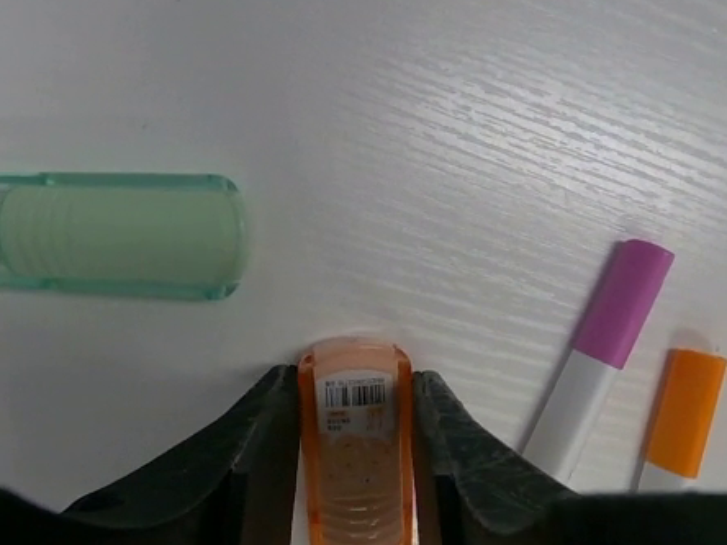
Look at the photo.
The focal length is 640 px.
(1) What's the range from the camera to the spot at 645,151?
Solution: roughly 6 in
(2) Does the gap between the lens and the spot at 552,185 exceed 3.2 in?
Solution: yes
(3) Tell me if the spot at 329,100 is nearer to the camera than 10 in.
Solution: yes
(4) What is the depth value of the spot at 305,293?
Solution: roughly 6 in
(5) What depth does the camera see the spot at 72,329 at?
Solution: roughly 6 in
